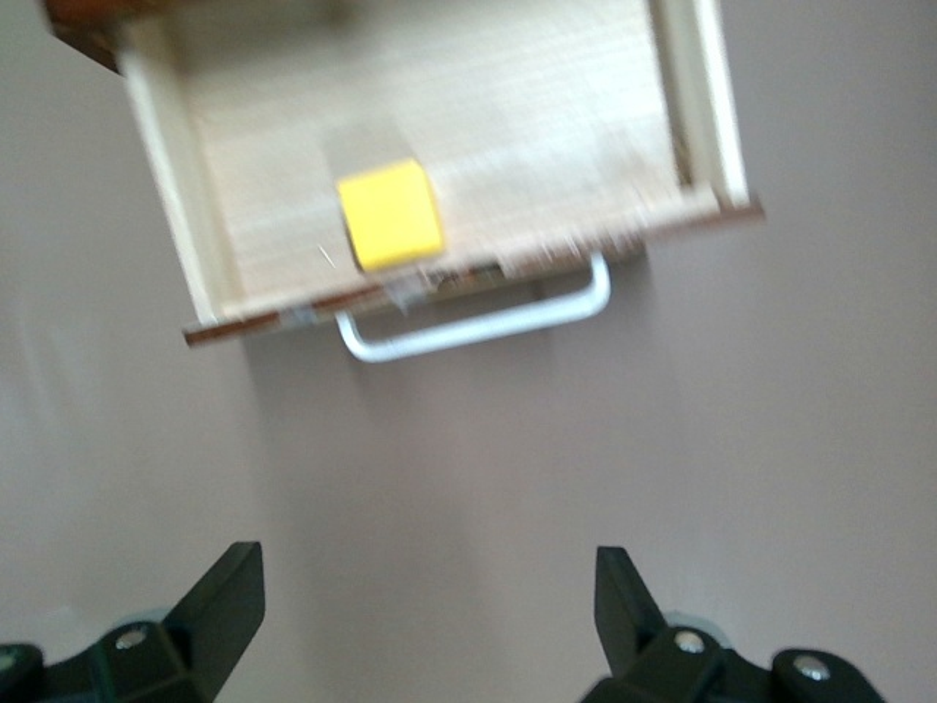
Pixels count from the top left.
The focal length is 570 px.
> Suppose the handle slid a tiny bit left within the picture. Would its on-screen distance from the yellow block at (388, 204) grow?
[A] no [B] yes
A
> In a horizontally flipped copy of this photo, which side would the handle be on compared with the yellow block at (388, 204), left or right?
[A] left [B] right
A
